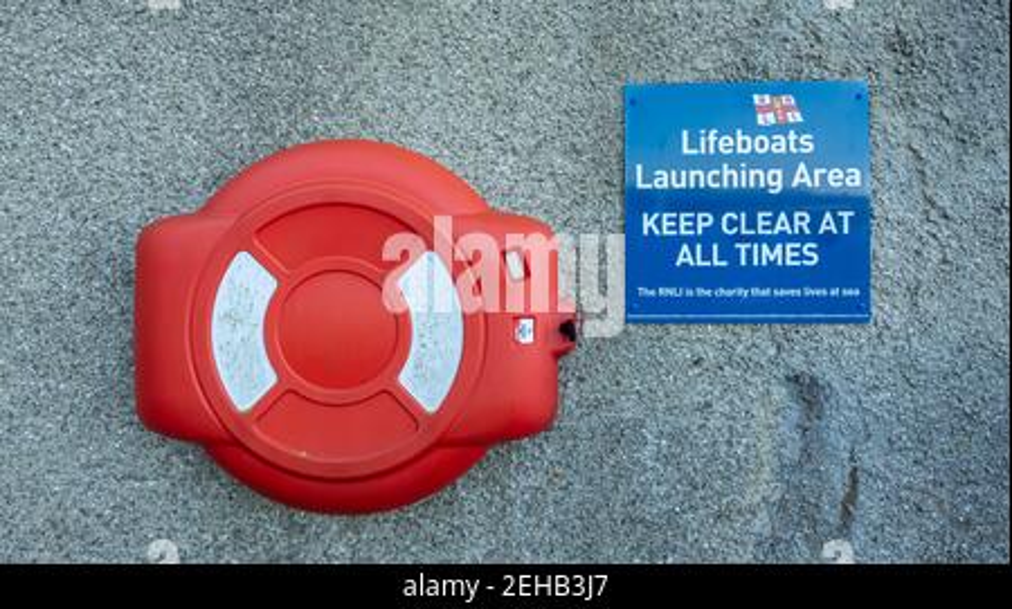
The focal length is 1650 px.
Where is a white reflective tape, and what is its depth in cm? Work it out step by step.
Position in the image: (244, 331)
Opposite edges: (244, 252), (244, 410)
Size in the image = 410 − 252 = 158 px
Actual size ≈ 29.2 cm
Depth = focal length × actual size ÷ size in the image = 1650 × 29.2 ÷ 158 = 304.9 cm
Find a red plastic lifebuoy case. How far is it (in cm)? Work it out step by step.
Position in the image: (342, 331)
Opposite edges: (140, 304), (563, 353)
Size in the image = √((563 − 140)² + (353 − 304)²) = 426 px
Actual size ≈ 79.0 cm
Depth = focal length × actual size ÷ size in the image = 1650 × 79.0 ÷ 426 = 306.0 cm
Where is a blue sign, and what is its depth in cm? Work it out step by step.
Position in the image: (747, 203)
Opposite edges: (626, 201), (869, 205)
Size in the image = √((869 − 626)² + (205 − 201)²) = 243 px
Actual size ≈ 47.2 cm
Depth = focal length × actual size ÷ size in the image = 1650 × 47.2 ÷ 243 = 320.5 cm
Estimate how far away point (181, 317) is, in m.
3.063
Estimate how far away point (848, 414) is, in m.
3.206
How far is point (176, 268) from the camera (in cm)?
307.0
